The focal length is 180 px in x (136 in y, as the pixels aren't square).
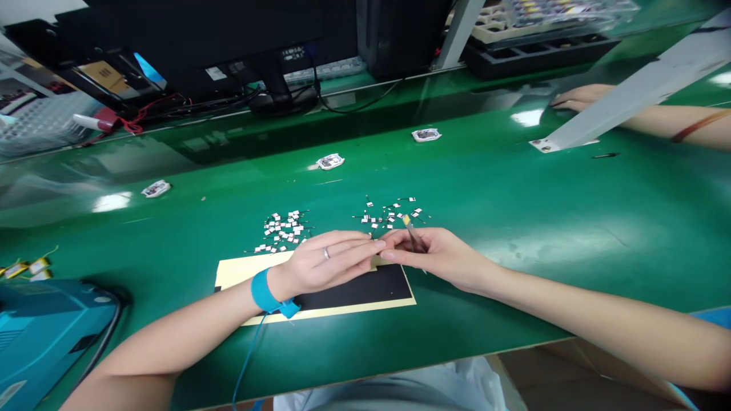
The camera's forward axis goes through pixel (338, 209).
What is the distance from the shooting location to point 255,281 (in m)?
0.198

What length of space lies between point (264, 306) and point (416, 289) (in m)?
0.180

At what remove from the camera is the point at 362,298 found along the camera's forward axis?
0.223m

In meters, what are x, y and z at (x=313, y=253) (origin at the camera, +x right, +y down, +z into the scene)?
(-0.023, 0.053, 0.160)

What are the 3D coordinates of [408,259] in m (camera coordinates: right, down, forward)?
(0.065, 0.065, 0.169)

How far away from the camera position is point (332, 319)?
8.46 inches

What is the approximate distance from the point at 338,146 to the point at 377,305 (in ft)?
1.236

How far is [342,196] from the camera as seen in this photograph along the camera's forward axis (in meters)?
0.310

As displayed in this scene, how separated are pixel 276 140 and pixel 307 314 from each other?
667mm

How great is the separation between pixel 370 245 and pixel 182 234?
1.134 feet

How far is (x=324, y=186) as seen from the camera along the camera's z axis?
1.079 ft

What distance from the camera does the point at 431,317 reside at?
20.4 cm

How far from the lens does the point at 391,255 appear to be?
0.572ft

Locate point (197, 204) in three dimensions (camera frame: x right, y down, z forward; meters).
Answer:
(-0.280, -0.011, 0.348)

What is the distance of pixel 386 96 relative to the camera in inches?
16.92

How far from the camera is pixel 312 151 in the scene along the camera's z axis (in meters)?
0.380
